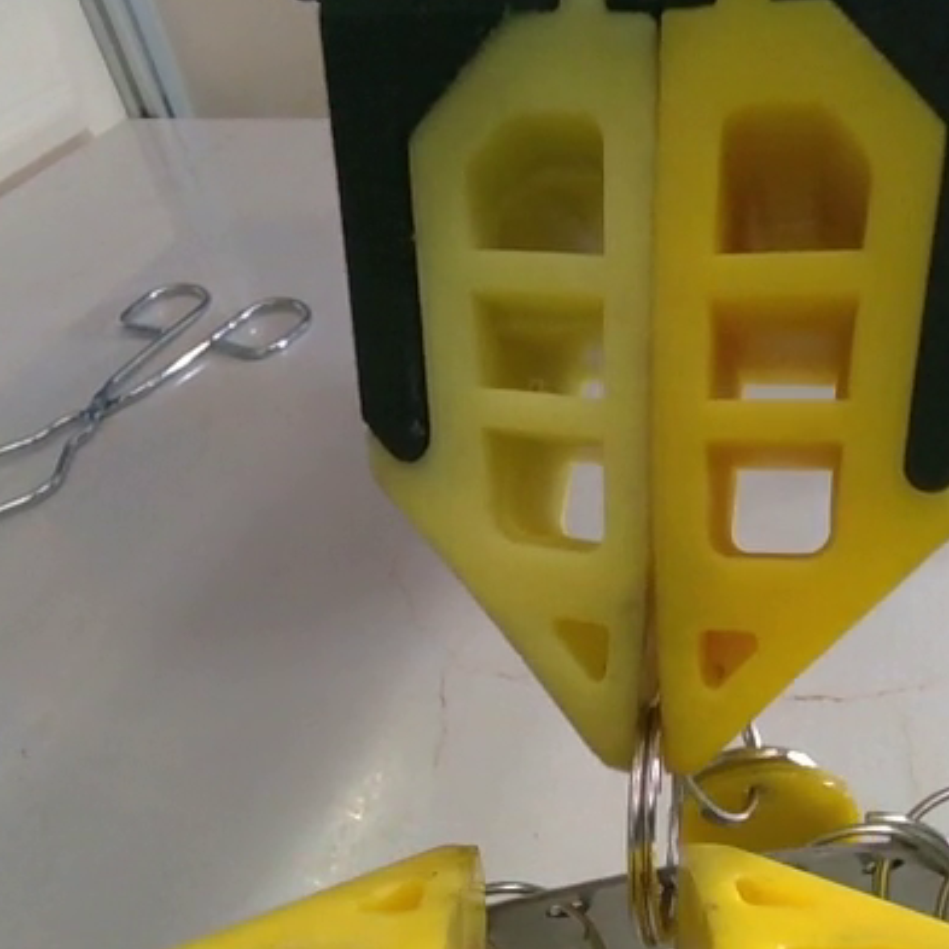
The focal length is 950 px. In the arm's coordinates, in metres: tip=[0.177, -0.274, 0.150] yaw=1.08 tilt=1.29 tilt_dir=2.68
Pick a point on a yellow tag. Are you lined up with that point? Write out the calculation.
Yellow tag: at (769, 798)
Going straight down, the gripper lands at: (590, 937)
Offset right in the picture ≈ 0.021 m
Offset up in the picture ≈ 0.014 m
Picture right, in the arm's axes = (cos(yaw), sin(yaw)) = (cos(1.08), sin(1.08)) = (0.471, 0.882)
Picture up, in the arm's axes = (-sin(yaw), cos(yaw)) = (-0.882, 0.471)
Move = offset right × picture right + offset up × picture up = 0.021 × (0.471, 0.882) + 0.014 × (-0.882, 0.471) = (-0.002, 0.025) m
Target = tip + move = (0.177, -0.274) + (-0.002, 0.025) = (0.175, -0.249) m
Length of the move = √((-0.002)² + 0.025²) = 0.025 m
Lined up (within 0.02 m)? 0.025 ≥ 0.02, so no
